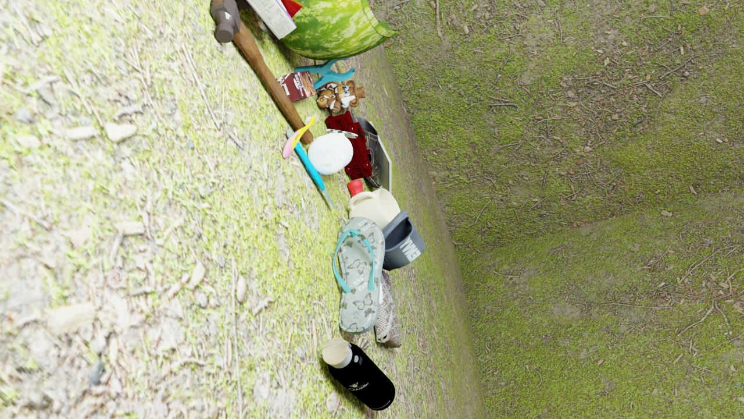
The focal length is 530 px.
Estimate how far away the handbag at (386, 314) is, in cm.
121.6
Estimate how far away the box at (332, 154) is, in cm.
110.7
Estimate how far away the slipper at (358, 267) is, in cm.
100.4
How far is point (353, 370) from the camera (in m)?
0.84
